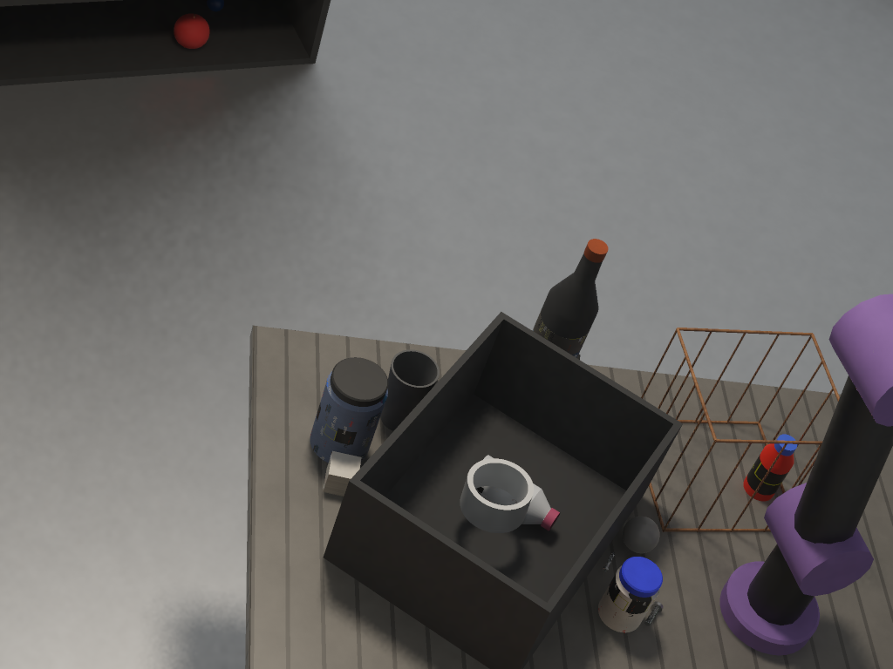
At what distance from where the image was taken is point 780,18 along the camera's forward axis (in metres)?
4.622

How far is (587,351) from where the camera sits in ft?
11.740

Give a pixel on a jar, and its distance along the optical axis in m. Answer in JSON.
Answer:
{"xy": [350, 408], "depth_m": 2.268}

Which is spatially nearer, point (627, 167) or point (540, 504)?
point (540, 504)

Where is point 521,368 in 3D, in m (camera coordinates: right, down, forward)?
(0.107, 0.048, 2.430)

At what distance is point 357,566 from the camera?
2223 mm

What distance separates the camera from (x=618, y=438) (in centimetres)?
240.8

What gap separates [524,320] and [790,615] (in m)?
1.385

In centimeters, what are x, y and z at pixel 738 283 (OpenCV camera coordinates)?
(66.1, -11.6, 384.4)

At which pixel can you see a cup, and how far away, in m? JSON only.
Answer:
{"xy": [407, 385], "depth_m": 2.342}

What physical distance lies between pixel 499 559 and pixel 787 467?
18.18 inches

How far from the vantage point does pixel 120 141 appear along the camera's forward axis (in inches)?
143.86

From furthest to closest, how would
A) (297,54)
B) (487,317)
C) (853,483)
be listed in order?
(297,54), (487,317), (853,483)

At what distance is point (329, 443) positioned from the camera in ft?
7.635

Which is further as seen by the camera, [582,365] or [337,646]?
[582,365]

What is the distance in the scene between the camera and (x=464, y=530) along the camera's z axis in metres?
2.337

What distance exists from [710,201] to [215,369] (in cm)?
135.0

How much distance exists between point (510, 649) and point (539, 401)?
0.426m

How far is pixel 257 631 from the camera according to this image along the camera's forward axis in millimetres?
2151
